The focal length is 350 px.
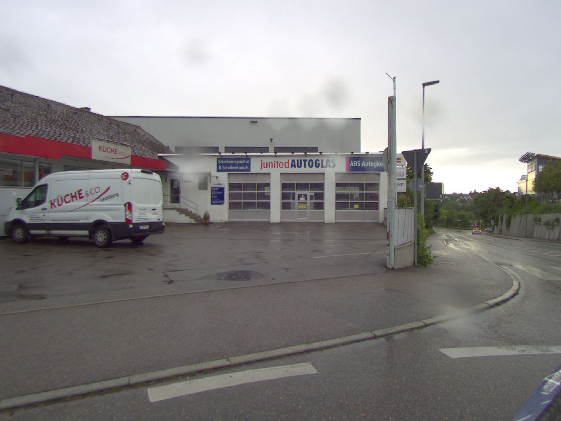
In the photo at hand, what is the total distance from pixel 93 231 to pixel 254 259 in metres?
5.81

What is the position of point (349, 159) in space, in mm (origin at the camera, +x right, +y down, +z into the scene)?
(4867, -3458, 24449)

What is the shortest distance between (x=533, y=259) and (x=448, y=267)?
7.20 metres

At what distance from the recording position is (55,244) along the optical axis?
11728 millimetres

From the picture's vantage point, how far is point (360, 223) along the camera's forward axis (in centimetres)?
2374

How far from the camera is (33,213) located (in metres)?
11.6

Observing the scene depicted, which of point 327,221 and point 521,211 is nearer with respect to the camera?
point 327,221

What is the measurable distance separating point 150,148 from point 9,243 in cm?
1564

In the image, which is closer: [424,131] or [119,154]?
[424,131]

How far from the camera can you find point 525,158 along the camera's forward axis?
67.6 m

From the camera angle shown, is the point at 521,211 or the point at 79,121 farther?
the point at 521,211

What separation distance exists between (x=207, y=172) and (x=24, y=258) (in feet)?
52.1

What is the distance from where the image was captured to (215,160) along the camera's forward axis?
82.6 feet

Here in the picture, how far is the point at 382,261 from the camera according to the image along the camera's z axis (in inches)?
342

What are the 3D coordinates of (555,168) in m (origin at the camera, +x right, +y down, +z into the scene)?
(37.58, -5.50, 47.89)

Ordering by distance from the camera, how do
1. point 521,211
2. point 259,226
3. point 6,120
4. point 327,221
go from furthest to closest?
point 521,211
point 327,221
point 259,226
point 6,120

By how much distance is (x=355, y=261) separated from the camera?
8.72 metres

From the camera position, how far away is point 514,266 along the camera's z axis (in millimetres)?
11654

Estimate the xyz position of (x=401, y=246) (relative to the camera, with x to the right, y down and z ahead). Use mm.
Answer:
(3001, 859, 8653)

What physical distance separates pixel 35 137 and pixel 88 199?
6689 millimetres

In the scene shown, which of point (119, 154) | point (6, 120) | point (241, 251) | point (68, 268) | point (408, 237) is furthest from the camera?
point (119, 154)

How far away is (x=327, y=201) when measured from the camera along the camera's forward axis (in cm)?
2465

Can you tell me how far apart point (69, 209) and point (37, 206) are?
51.1 inches
